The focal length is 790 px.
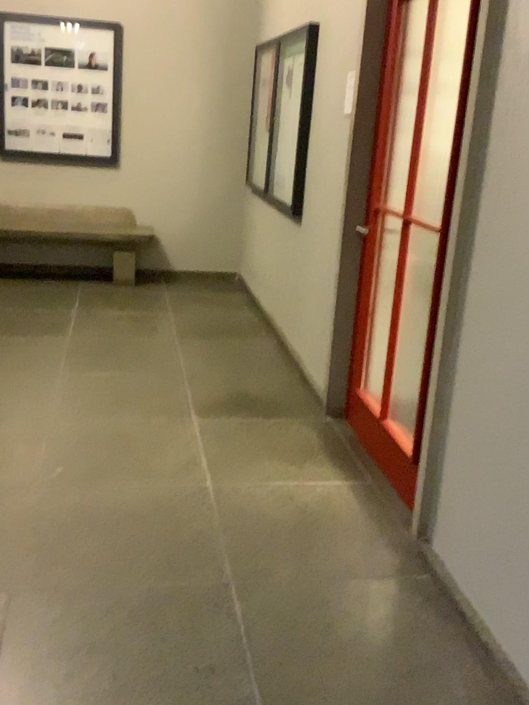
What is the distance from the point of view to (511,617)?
7.36 feet

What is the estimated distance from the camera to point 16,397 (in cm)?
397

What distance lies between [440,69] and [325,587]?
195 cm

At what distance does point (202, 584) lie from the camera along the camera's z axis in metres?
2.59

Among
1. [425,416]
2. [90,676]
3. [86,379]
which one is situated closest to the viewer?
[90,676]

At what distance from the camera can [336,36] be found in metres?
4.14

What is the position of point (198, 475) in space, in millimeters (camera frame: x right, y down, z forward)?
(-275, 513, 3336)

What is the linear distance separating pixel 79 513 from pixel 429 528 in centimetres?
127

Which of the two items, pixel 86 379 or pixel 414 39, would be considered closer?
pixel 414 39

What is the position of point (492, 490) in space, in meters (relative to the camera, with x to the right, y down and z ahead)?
(0.67, 0.40, 2.36)

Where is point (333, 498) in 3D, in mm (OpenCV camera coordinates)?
(273, 582, 3219)

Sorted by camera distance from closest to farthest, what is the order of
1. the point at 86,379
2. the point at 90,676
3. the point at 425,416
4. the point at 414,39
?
the point at 90,676 → the point at 425,416 → the point at 414,39 → the point at 86,379

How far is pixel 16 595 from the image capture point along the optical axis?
96.1 inches

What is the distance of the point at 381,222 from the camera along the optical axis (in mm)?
3581

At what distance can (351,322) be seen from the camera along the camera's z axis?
3.93 metres

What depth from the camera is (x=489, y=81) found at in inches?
92.8

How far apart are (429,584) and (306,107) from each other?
3.03 m

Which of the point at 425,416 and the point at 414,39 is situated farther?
the point at 414,39

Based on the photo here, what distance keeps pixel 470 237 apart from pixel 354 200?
1352 mm

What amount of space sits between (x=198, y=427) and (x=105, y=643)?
163 cm

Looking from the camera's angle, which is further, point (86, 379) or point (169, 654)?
point (86, 379)

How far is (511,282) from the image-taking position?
2.26 meters

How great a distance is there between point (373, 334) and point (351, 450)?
546 mm
